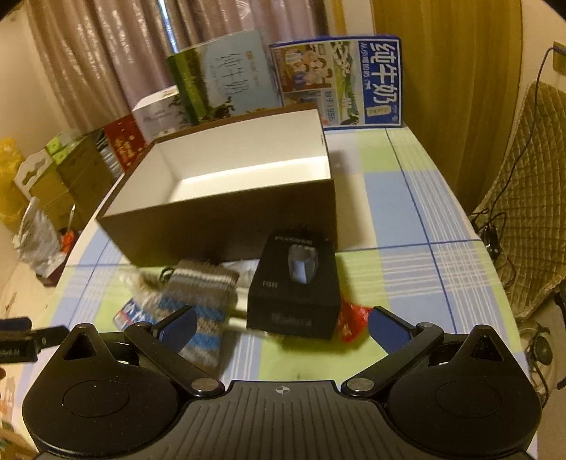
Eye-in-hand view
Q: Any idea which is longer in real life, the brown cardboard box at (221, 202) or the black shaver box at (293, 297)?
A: The brown cardboard box
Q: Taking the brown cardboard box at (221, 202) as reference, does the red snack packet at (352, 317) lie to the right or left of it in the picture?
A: Right
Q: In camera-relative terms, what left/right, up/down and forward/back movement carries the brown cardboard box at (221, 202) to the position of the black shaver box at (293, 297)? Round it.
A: 0.08 metres to the right, 0.09 metres down, 0.07 metres back
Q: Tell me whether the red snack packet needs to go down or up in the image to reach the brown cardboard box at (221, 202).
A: Up
